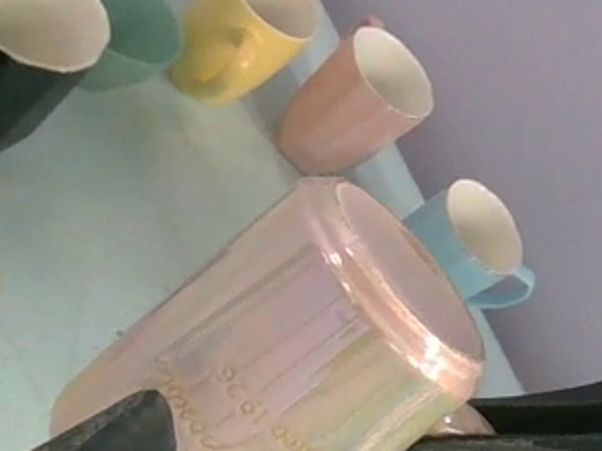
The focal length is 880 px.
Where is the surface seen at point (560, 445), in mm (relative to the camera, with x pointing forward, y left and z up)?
(266, -83, -70)

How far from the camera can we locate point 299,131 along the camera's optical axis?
701 mm

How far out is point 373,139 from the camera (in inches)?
26.91

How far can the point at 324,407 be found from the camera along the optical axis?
0.239 metres

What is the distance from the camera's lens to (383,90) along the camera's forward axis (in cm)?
70.1

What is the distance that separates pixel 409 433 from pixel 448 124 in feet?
2.076

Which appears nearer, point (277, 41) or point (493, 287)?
point (277, 41)

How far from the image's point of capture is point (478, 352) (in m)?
0.259

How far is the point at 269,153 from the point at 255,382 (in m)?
0.487

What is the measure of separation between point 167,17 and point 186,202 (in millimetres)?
126

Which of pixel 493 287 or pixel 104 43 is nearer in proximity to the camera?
pixel 104 43

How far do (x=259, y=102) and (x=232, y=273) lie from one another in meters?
0.499

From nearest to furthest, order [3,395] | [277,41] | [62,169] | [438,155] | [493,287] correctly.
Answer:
[3,395]
[62,169]
[277,41]
[493,287]
[438,155]

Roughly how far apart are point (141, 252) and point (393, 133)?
21.7 centimetres

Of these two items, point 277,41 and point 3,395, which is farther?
point 277,41

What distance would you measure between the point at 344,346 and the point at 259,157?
48.2 centimetres

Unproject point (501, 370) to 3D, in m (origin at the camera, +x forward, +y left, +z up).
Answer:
(0.769, -0.182, -0.132)

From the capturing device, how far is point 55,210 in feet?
1.853

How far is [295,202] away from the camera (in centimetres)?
25.3

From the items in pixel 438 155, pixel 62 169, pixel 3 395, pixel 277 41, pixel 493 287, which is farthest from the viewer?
pixel 438 155

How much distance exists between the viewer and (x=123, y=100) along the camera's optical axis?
2.116 ft

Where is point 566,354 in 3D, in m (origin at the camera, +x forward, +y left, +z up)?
(0.797, -0.252, -0.122)

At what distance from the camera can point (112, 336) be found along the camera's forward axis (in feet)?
1.779
